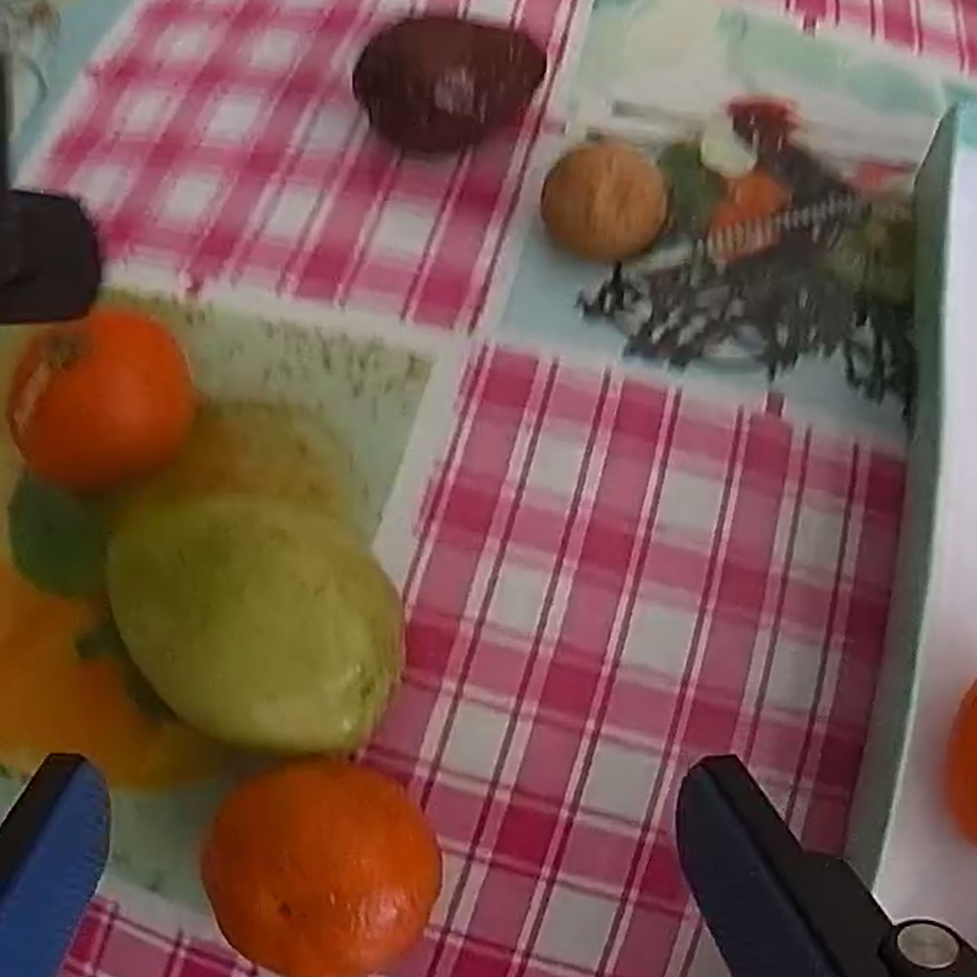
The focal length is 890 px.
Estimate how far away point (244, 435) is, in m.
0.172
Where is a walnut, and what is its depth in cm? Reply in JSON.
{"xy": [605, 199], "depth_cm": 15.7}
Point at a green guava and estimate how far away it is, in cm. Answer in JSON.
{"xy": [254, 621], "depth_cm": 12.3}
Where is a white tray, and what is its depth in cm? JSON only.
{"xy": [918, 466], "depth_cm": 13.6}
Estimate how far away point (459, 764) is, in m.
0.148
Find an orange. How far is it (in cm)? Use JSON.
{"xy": [103, 397], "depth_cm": 14.7}
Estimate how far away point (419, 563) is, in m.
0.160
